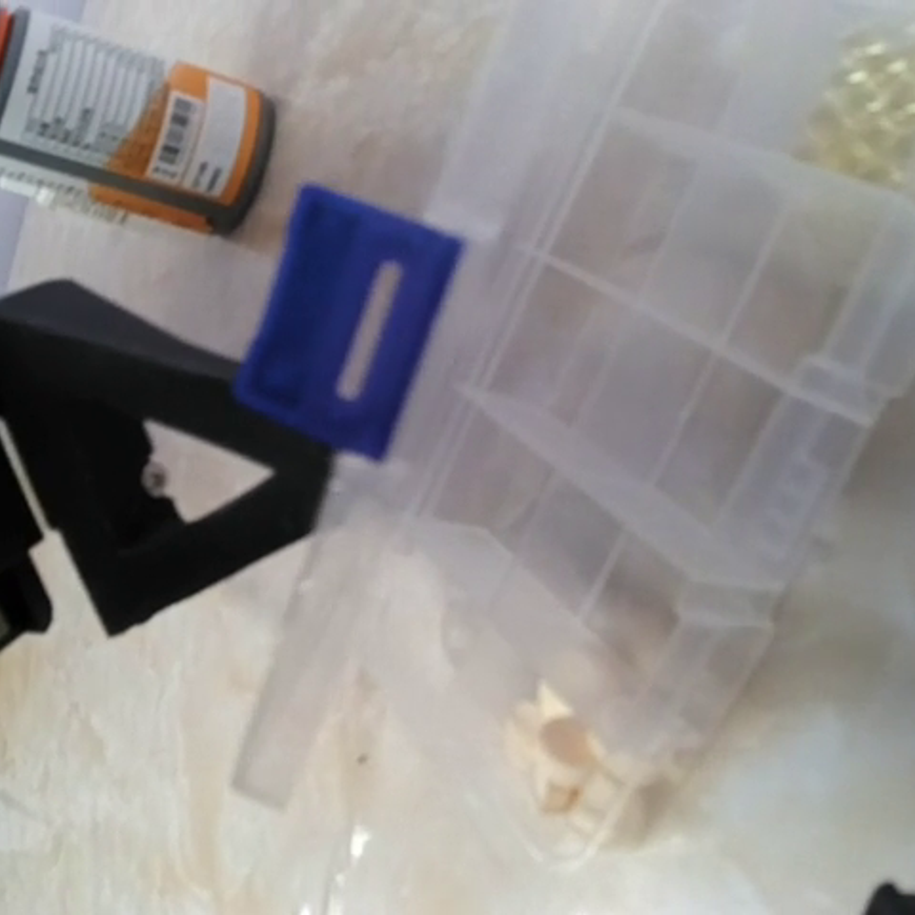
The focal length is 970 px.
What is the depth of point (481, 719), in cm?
16.9
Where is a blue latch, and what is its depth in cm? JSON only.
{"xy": [319, 334], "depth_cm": 12.6}
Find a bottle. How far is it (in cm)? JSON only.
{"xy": [103, 128], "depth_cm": 27.4}
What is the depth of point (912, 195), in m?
0.117
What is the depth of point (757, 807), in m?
0.121
